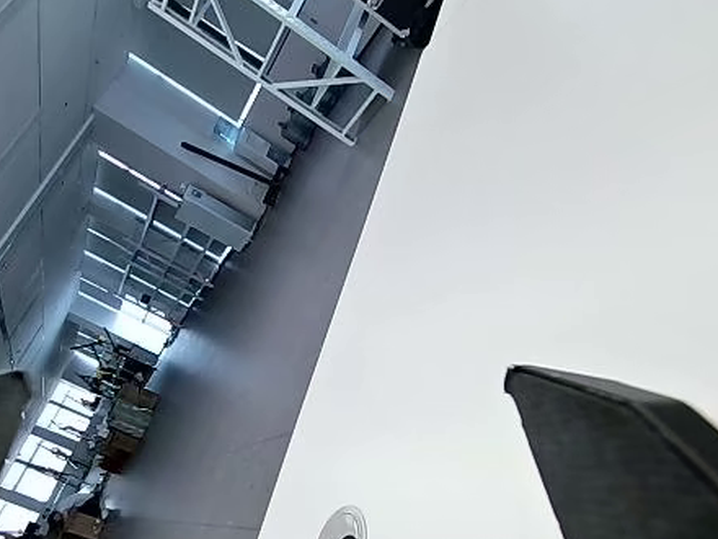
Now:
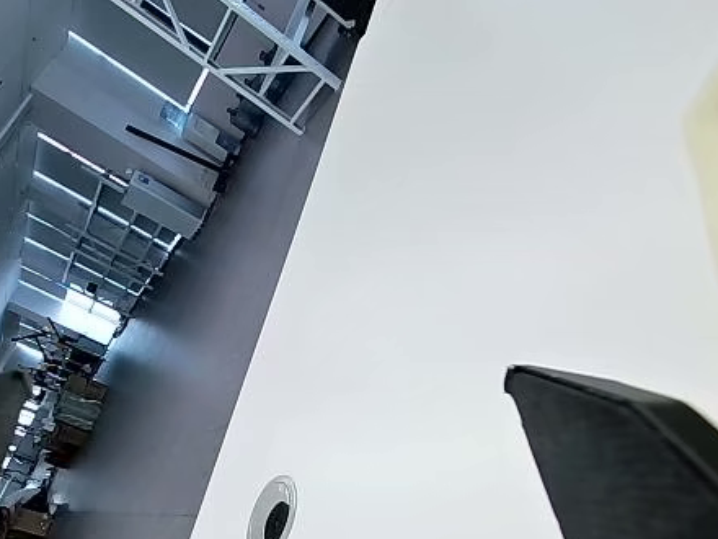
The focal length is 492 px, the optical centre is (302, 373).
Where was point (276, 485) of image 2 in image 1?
[343, 517]
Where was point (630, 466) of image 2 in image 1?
on the gripper
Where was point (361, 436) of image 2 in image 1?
[444, 472]
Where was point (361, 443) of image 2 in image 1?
[445, 479]
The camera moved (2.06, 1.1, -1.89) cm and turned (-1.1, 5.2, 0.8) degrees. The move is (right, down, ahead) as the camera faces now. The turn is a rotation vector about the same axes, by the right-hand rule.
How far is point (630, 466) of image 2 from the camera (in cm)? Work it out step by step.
In image 1: it moves with the camera, so can't triangulate
Depth by eye ~ 6.3 cm
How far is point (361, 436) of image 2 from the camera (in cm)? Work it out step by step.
In image 1: (444, 472)
Lens distortion: small
Corrected for the turn = (444, 472) rotated by (1.1, -5.2, -0.8) degrees = (398, 459)
Parallax in x = 398 - 361 = 37 px
Pixels from centre = 398 - 302 = 96 px
Depth = (focal length * move right - pixels from centre * move ahead) / parallax = (492 * 2.06 - 96 * (-1.89)) / 37 = (1013.52 - (-181.44)) / 37 = 1194.96 / 37 = 32.3 cm
